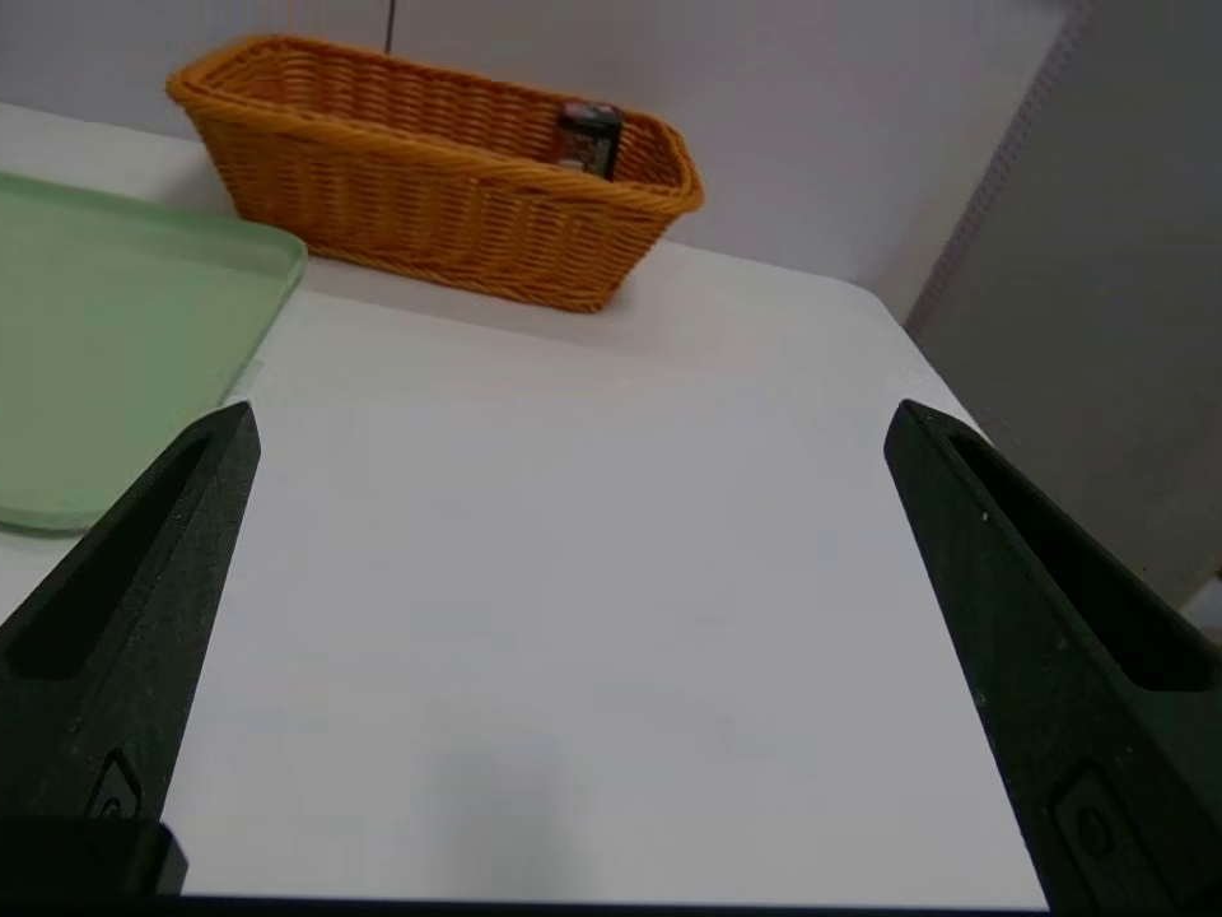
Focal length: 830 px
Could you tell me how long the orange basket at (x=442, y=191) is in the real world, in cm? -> 26.5 cm.
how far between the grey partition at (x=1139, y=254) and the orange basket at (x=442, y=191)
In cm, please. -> 61.2 cm.
